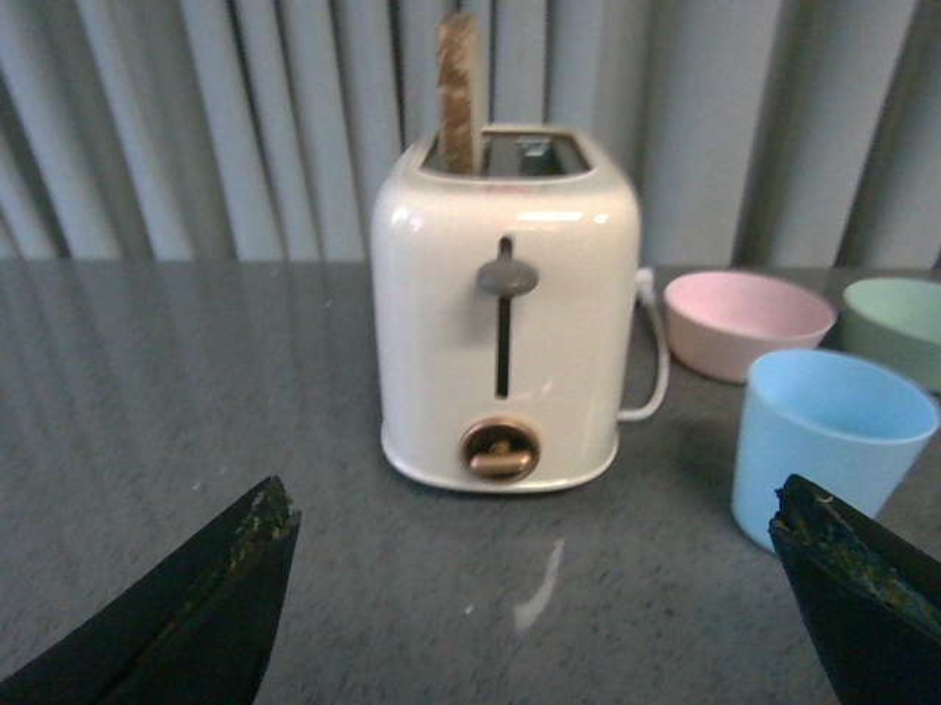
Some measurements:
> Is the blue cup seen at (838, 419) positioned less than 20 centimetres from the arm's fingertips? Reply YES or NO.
NO.
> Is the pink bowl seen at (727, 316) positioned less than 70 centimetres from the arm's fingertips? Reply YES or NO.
YES.
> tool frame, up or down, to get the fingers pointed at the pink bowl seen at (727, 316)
Down.
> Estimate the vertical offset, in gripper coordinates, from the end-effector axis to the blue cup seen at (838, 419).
Down 10.6 centimetres.
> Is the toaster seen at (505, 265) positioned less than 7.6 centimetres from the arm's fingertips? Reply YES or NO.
NO.
